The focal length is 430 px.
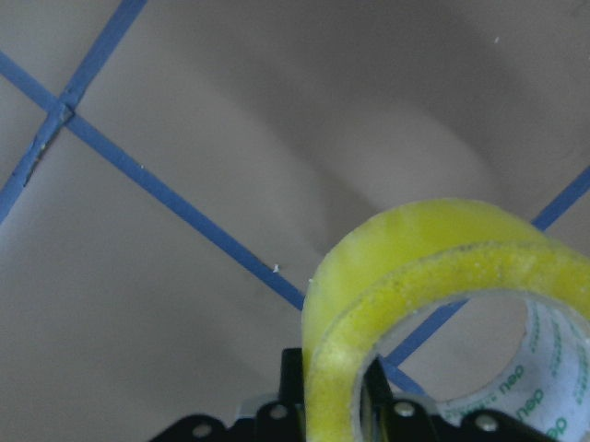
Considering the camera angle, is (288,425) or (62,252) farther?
(62,252)

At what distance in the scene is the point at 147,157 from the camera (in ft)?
0.762

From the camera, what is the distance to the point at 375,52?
214mm

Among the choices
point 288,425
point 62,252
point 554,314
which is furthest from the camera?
point 62,252

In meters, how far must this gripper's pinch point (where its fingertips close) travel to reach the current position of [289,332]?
0.101

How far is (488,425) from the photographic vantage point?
0.337 feet

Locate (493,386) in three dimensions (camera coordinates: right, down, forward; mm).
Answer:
(87, 73, 189)

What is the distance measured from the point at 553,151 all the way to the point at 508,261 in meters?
0.137

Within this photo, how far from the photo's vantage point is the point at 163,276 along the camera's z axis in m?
0.252

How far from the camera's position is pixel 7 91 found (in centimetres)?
22.5

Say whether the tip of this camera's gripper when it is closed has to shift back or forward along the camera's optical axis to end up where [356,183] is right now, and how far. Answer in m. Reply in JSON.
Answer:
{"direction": "forward", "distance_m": 0.072}

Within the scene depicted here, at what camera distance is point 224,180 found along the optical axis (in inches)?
9.23

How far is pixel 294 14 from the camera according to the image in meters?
0.210

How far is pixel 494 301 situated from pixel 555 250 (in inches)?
5.44

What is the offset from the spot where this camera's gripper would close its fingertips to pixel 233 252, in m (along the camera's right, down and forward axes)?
(-0.048, -0.039, 0.086)

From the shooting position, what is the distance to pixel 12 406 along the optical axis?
11.12 inches

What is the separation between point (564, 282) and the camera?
0.124 metres

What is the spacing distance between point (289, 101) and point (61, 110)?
0.397ft

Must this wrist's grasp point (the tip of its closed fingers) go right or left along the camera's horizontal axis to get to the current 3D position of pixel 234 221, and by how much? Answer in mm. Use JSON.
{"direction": "left", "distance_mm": 47}

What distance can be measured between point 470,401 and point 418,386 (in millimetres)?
74

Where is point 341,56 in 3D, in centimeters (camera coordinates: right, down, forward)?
(2.2, -8.3, 21.5)

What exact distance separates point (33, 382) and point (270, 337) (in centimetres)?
15.9

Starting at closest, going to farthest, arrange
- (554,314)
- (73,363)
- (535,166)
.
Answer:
(554,314)
(535,166)
(73,363)

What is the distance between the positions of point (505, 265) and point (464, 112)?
4.88 inches

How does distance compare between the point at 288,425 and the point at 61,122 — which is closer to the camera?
the point at 288,425

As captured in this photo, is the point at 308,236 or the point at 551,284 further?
the point at 308,236

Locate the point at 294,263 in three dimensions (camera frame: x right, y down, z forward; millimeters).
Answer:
(-1, 25, 247)
